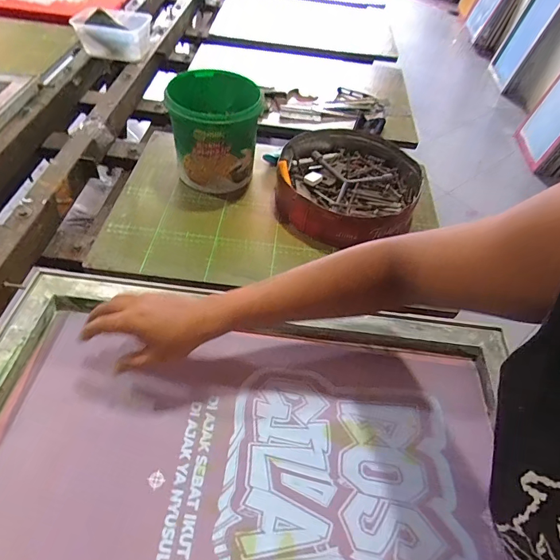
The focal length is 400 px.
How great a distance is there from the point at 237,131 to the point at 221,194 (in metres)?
0.127

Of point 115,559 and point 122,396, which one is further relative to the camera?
point 122,396

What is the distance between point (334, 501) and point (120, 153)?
0.775 metres

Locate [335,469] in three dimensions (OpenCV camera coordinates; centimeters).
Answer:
(6.4, 21.9, 46.5)

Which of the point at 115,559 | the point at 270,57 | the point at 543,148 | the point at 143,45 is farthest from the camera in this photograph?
the point at 543,148

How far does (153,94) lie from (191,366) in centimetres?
108.8

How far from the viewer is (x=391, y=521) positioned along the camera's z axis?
1.429 ft

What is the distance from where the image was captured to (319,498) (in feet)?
1.457

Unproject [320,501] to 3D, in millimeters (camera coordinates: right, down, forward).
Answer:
(45, 244, 442)

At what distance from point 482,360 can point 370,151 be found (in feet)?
1.524

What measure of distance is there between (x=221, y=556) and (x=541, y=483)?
0.304 m

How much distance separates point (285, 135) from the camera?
94.6cm

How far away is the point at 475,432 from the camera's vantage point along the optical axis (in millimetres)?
505

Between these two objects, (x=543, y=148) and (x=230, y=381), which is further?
(x=543, y=148)

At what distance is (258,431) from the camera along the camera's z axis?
1.588ft

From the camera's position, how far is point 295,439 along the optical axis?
18.99 inches

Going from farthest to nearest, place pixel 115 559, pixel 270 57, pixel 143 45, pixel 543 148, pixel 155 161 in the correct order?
1. pixel 543 148
2. pixel 270 57
3. pixel 143 45
4. pixel 155 161
5. pixel 115 559

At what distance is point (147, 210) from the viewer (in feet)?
2.335

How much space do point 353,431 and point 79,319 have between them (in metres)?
0.400

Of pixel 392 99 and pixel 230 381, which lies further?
pixel 392 99

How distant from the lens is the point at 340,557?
0.410 metres

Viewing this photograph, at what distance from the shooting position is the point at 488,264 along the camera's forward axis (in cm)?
34.0

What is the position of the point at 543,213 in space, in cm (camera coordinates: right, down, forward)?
(18.4, -4.6, 28.1)
